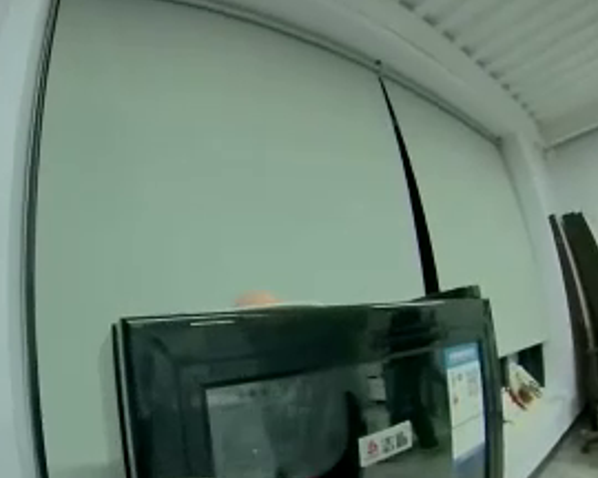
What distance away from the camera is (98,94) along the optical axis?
3.091ft

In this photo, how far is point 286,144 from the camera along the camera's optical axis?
4.475 ft

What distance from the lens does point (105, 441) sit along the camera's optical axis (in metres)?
0.61

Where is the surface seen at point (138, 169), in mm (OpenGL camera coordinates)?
(-465, 226, -934)

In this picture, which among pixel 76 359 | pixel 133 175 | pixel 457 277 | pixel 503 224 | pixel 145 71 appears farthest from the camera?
pixel 503 224

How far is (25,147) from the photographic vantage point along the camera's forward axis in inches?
26.85

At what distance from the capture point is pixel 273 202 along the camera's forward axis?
1.22m

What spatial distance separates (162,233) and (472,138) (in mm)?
2654

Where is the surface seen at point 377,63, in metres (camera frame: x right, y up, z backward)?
(0.506, 1.066, -2.065)

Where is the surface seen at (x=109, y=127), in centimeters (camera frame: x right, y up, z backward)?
(-55.6, 37.2, -92.4)

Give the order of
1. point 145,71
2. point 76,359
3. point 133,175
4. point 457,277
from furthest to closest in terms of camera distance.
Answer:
point 457,277, point 145,71, point 133,175, point 76,359

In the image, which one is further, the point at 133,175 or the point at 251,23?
the point at 251,23

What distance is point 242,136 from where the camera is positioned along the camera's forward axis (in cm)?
123.8

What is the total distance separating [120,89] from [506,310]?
7.900 feet

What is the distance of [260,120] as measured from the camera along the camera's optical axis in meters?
1.32

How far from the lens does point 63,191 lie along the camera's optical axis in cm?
76.7

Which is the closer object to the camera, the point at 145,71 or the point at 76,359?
the point at 76,359

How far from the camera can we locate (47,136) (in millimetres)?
790

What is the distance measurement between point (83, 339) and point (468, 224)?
2156mm

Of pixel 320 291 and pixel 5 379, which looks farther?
pixel 320 291

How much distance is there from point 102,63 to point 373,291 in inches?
52.24

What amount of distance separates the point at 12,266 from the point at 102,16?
3.553 feet

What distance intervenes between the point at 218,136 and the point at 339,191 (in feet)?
1.83
